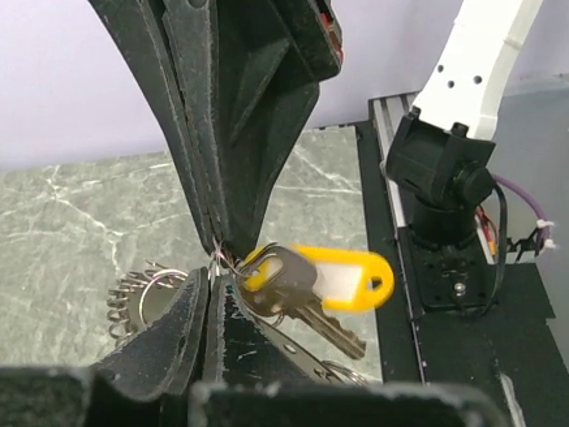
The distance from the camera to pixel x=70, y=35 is 0.722 metres.
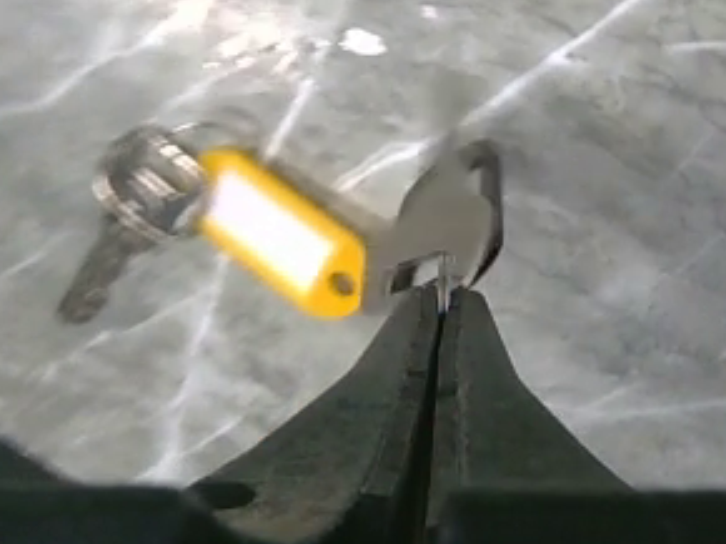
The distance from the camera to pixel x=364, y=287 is 0.222 metres.
